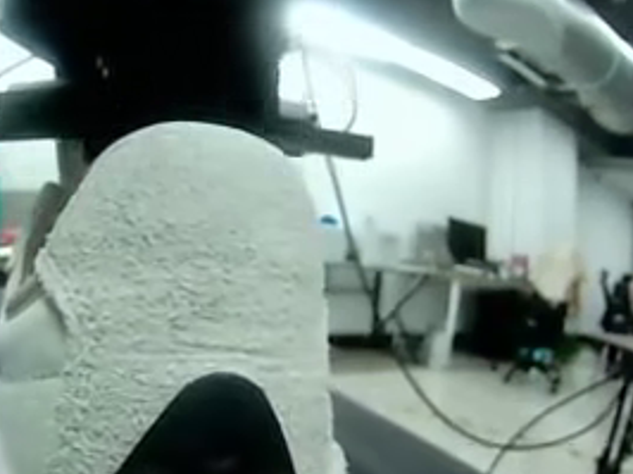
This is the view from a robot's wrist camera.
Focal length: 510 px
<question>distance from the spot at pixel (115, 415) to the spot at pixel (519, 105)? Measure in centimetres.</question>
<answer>Around 545.9 cm</answer>
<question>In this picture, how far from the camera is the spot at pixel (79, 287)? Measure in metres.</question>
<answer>Around 0.083 m</answer>
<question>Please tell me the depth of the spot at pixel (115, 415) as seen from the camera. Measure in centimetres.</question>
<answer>Around 7.7 cm</answer>
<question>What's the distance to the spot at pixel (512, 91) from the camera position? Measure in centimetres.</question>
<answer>Around 467.0 cm</answer>
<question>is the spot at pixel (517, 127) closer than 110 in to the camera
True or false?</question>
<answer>False</answer>
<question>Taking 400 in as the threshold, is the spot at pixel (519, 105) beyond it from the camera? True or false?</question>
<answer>False</answer>
